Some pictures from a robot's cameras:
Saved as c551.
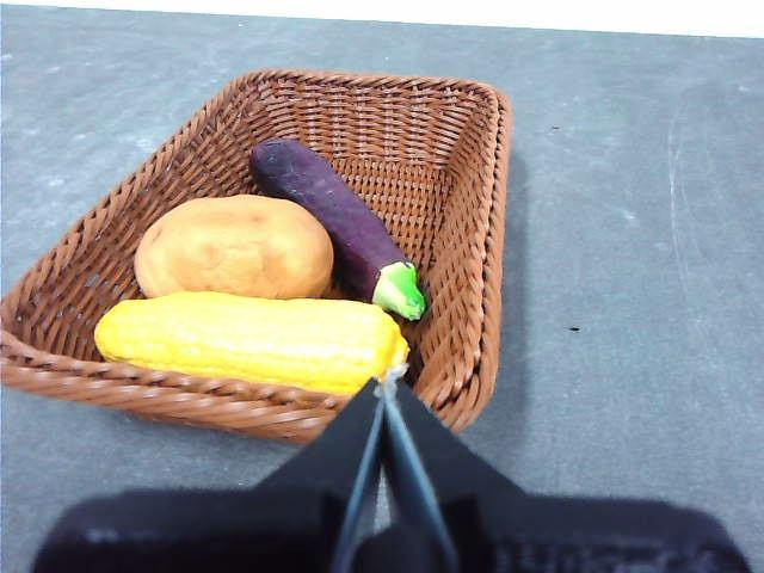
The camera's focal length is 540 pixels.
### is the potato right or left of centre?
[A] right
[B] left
[B]

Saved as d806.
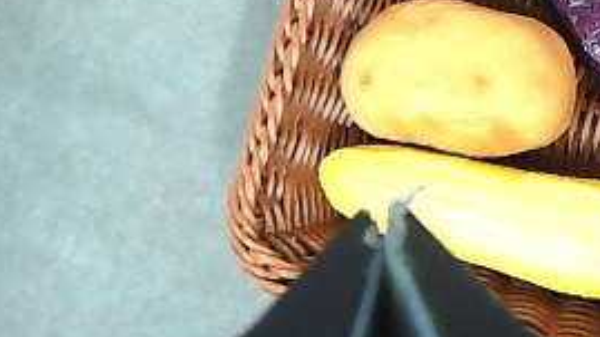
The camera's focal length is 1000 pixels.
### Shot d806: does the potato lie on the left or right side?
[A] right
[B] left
[A]

